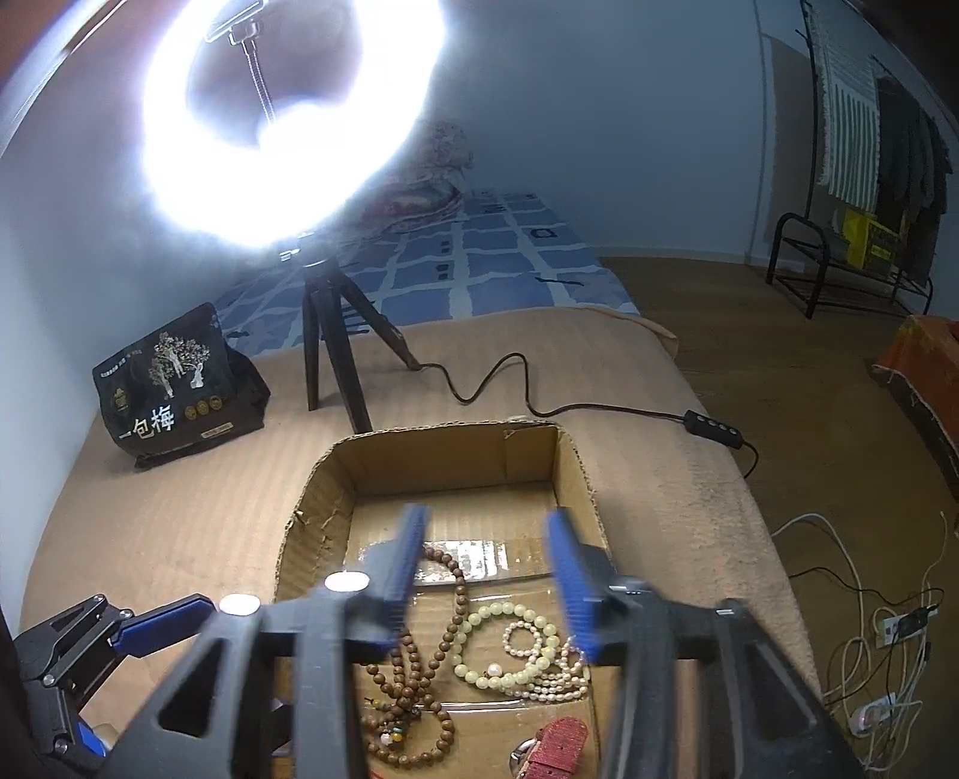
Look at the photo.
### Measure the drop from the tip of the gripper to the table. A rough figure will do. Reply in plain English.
The fingertips are 122 mm off the table.

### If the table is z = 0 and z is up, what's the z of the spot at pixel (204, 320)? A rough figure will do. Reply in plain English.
The spot at pixel (204, 320) is 136 mm above the table.

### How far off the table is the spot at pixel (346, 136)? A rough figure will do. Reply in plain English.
Relative to the table, the height of the spot at pixel (346, 136) is 256 mm.

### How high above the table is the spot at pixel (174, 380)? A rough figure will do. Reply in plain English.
The spot at pixel (174, 380) is 90 mm above the table.

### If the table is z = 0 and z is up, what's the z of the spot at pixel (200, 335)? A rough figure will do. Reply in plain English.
Relative to the table, the height of the spot at pixel (200, 335) is 123 mm.

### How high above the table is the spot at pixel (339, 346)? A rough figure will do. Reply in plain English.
The spot at pixel (339, 346) is 93 mm above the table.

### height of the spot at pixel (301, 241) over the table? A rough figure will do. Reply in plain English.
The spot at pixel (301, 241) is 184 mm above the table.

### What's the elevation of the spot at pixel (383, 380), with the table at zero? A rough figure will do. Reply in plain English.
Measured up from the table, the spot at pixel (383, 380) is at 0 mm.

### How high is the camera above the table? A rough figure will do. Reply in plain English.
The camera is 237 mm above the table.

